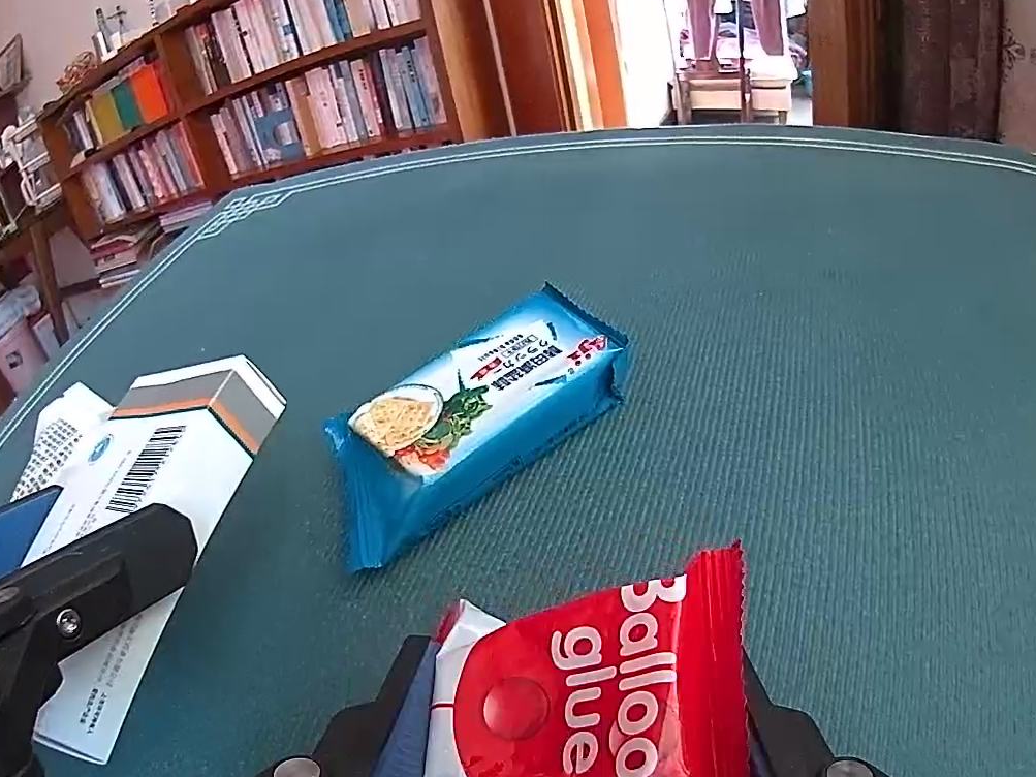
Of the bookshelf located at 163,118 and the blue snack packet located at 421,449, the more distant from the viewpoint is the bookshelf.
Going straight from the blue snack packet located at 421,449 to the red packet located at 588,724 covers 10cm.
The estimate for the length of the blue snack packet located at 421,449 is 10cm.
